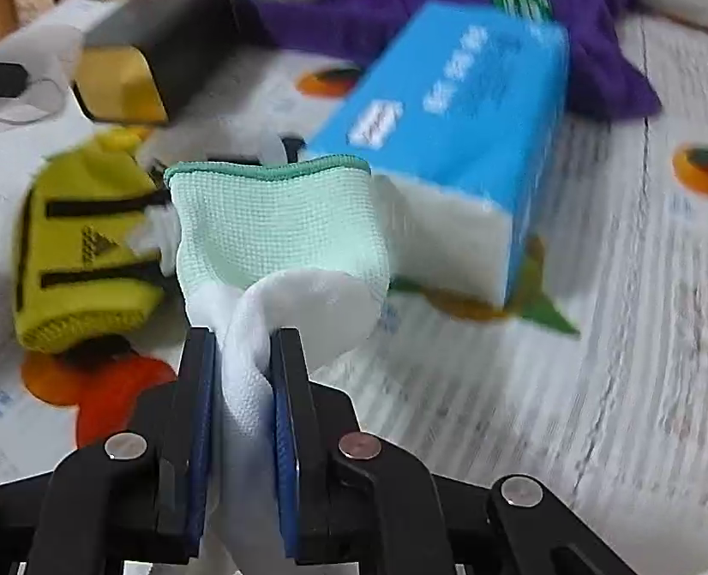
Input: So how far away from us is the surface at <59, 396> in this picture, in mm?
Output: 197 millimeters.
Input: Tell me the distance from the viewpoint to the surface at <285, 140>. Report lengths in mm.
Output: 285 millimeters.
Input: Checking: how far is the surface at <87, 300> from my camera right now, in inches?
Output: 7.7 inches.
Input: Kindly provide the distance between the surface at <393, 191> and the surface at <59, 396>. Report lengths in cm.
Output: 16.1 centimeters.
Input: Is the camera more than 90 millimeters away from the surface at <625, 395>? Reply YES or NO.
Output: YES.
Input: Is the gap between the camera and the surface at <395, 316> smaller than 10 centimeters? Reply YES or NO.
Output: NO.
